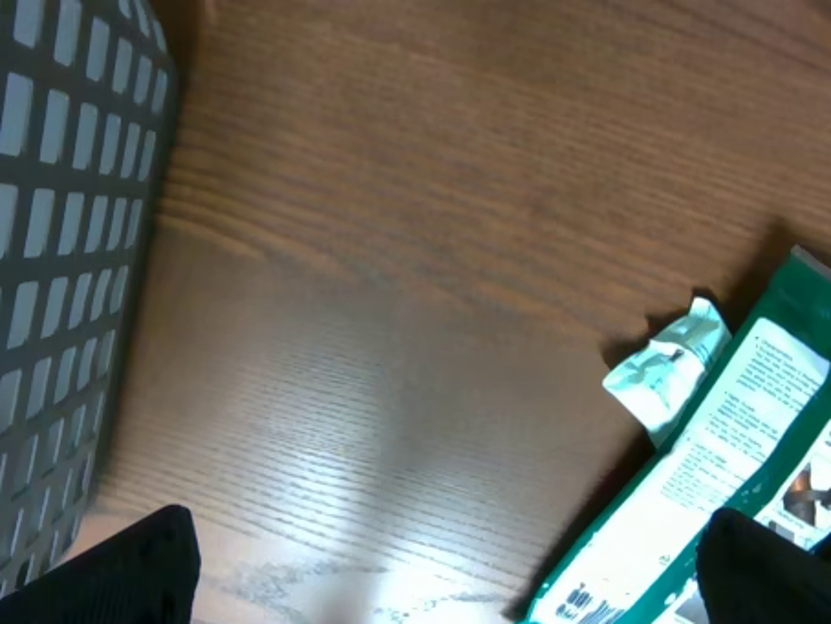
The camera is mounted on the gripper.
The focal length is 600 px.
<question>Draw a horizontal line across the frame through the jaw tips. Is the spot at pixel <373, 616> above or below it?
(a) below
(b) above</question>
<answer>(a)</answer>
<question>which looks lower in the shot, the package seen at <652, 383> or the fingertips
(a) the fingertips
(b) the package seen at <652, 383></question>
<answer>(a)</answer>
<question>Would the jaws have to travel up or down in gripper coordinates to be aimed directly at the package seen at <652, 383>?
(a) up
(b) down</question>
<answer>(b)</answer>
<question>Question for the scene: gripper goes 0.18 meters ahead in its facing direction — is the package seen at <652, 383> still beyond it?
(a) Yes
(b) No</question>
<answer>(a)</answer>
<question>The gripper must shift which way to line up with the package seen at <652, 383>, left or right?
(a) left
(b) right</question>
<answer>(b)</answer>
